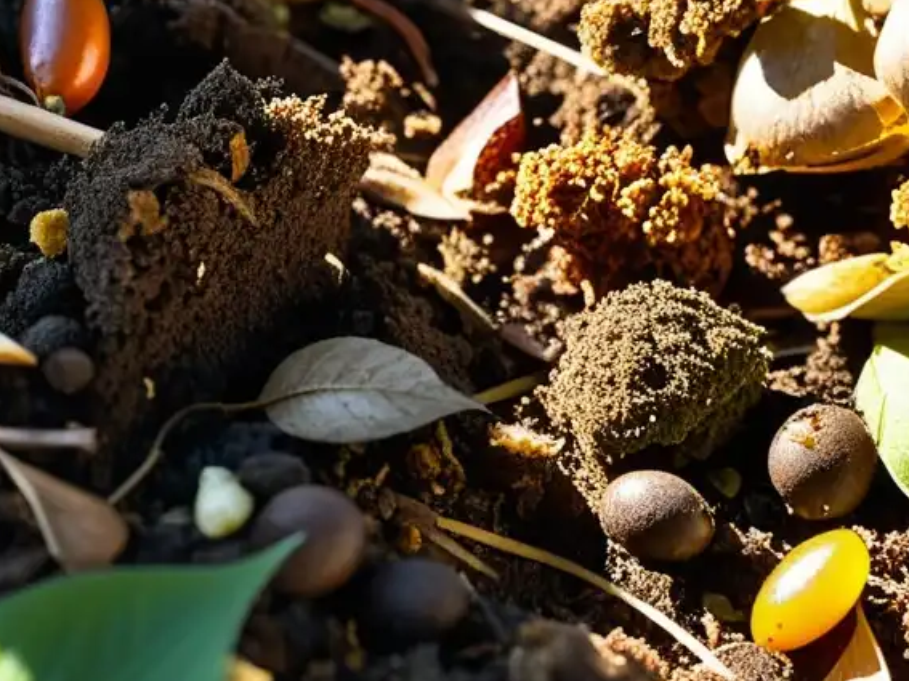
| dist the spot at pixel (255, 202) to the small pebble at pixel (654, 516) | 5 cm. |
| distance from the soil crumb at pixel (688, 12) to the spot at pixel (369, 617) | 8 cm. |
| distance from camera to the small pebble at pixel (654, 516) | 24 cm. |
